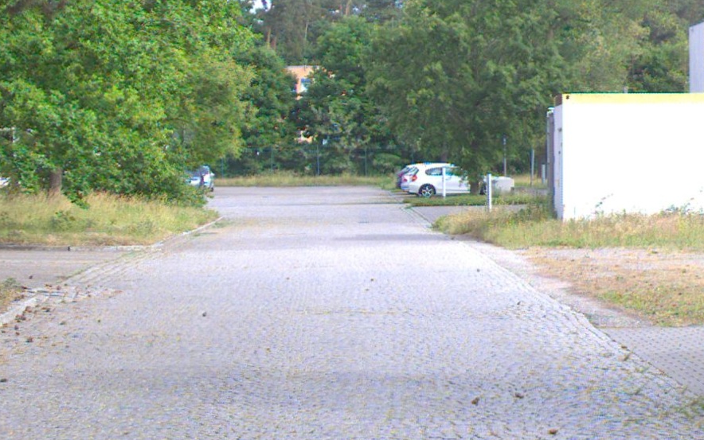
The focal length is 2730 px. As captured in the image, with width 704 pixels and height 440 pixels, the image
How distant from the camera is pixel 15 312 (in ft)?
89.0

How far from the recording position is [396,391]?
18.4m

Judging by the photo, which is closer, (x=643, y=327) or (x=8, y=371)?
(x=8, y=371)

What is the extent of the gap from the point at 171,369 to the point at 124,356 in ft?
6.59

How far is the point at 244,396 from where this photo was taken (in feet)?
59.0

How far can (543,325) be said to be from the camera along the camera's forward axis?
25.5 metres

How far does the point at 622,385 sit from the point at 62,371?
4252mm

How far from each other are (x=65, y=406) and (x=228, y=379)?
1.90 m

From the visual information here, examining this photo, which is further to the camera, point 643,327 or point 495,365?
point 643,327

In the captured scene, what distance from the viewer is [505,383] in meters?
19.0

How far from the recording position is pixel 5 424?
16497mm

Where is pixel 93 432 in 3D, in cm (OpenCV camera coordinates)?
(-148, 121, 1574)

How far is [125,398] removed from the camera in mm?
18053

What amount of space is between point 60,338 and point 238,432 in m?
8.91

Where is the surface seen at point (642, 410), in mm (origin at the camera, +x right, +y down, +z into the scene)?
(1832, 1194, 17164)

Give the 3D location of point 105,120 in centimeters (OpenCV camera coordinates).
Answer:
(-460, -184, 5107)

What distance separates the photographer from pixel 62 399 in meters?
18.1

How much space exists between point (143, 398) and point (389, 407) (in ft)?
5.84

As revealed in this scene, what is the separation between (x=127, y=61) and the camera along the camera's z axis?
57.1 m

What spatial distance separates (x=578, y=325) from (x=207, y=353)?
16.1ft
